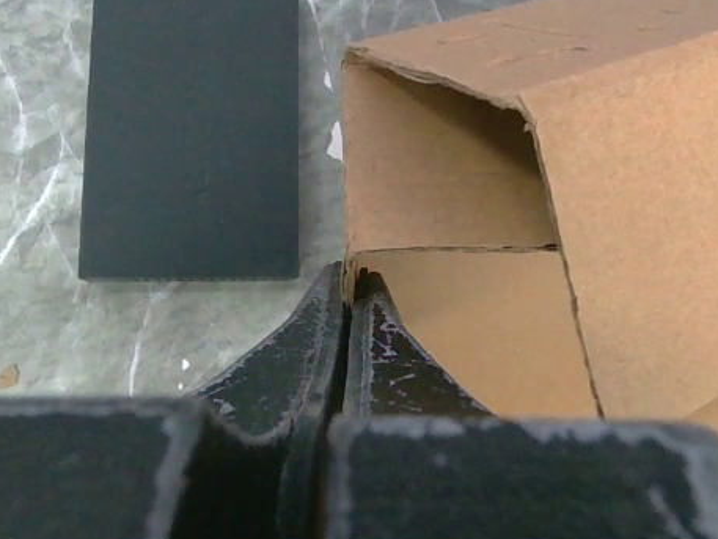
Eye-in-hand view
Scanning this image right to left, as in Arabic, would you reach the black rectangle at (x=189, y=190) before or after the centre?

after

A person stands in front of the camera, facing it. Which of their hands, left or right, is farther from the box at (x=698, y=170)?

right

